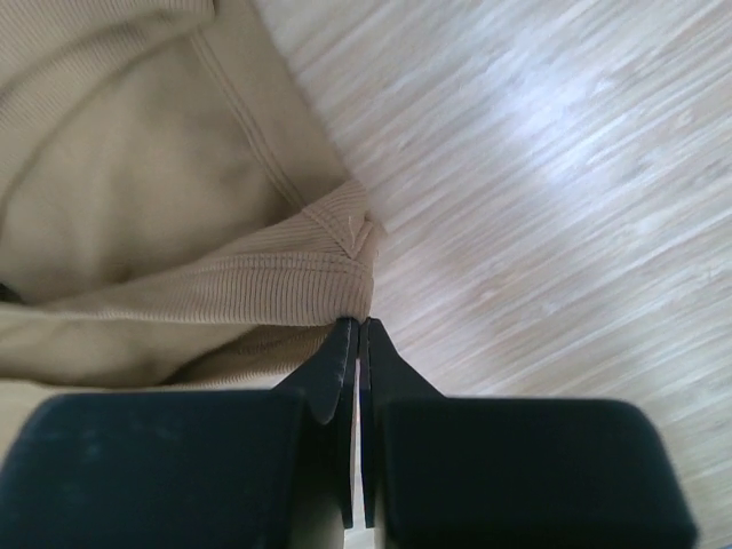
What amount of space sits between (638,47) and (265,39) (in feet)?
0.40

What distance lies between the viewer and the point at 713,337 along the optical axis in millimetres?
189

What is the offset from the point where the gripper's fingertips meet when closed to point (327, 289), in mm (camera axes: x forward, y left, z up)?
(8, 11, 12)

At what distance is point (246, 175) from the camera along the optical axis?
0.549 feet

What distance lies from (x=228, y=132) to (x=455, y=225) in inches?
3.59

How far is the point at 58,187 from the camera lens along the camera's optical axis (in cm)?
16.8

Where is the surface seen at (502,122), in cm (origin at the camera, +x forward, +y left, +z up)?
(15.6, -4.7, 5.3)

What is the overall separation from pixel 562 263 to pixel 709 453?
133 millimetres

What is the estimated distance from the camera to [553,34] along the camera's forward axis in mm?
144

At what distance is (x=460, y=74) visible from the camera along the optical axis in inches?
5.93

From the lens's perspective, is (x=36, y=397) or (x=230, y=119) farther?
(x=36, y=397)

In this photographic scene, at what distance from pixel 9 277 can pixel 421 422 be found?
0.695 ft

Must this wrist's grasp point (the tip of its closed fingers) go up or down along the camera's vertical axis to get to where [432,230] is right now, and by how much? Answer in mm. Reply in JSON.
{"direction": "up", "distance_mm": 35}

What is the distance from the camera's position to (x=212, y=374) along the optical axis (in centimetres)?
19.9

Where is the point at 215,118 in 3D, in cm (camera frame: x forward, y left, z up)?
(16.0, 5.5, 5.6)

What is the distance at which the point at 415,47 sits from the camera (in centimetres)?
14.8

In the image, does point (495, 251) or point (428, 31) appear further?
point (495, 251)

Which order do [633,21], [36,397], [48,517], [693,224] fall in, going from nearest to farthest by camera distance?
1. [48,517]
2. [633,21]
3. [693,224]
4. [36,397]

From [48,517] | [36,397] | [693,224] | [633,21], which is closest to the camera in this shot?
[48,517]

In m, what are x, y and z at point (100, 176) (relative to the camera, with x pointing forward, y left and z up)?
(0.166, 0.100, 0.036)

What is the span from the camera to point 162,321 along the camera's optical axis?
0.19 meters

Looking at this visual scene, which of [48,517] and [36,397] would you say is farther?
[36,397]

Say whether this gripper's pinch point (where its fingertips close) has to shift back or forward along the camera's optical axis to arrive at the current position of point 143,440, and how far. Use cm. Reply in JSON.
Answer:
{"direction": "back", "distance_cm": 11.7}

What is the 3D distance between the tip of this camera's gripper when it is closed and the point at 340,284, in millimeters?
17

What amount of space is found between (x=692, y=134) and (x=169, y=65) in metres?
0.18

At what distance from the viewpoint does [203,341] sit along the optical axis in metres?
0.19

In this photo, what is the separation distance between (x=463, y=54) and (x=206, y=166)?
9.9 centimetres
